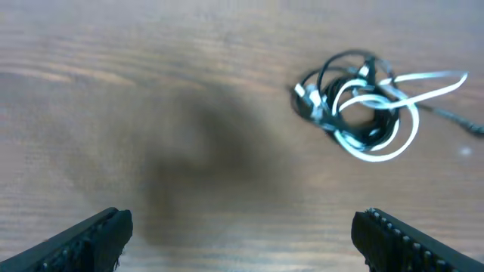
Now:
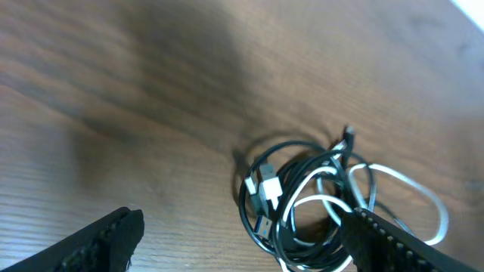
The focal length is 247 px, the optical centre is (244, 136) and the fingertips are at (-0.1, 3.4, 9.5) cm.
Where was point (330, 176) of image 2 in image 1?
[361, 84]
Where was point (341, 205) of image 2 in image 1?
[379, 99]
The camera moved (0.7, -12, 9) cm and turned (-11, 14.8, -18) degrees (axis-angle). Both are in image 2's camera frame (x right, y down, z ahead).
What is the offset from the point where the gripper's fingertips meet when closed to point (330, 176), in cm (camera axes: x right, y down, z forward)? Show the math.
Match in image 1: (361, 84)
Lens distortion: small
Corrected for the turn = (361, 84) rotated by (11, -14.8, 18) degrees = (311, 68)
Disparity in y = 68 - 176 = -108 px
Pixels from centre = 68 - 136 = -68 px
Depth = (focal length * move down - pixels from centre * move ahead) / disparity = (247 * (-12) - (-68) * 9) / (-108) = (-2964 - (-612)) / (-108) = -2352 / (-108) = 21.8 cm
Right of the camera = (x - centre x) * depth / focal length = (330 - 244) * 21.8 / 247 = 7.6 cm
Down from the camera = (y - centre y) * depth / focal length = (176 - 136) * 21.8 / 247 = 3.5 cm
Offset = (right, down, depth) - fingertips = (7.6, 3.5, 21.8) - (-0.1, 3.4, 9.5) = (7.7, 0.1, 12.3) cm
Would the fingertips close on that exact spot? no
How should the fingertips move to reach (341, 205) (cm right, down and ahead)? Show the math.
Match in image 1: (379, 99)
Lens distortion: small
Corrected for the turn = (379, 99) rotated by (11, -14.8, 18) degrees = (320, 87)
Disparity in y = 87 - 205 = -118 px
Pixels from centre = 87 - 136 = -49 px
Depth = (focal length * move down - pixels from centre * move ahead) / disparity = (247 * (-12) - (-49) * 9) / (-118) = (-2964 - (-441)) / (-118) = -2523 / (-118) = 21.4 cm
Right of the camera ~ 8.5 cm
Down from the camera ~ 6.1 cm
Offset = (right, down, depth) - fingertips = (8.5, 6.1, 21.4) - (-0.1, 3.4, 9.5) = (8.6, 2.7, 11.9) cm
Would the fingertips close on that exact spot? no
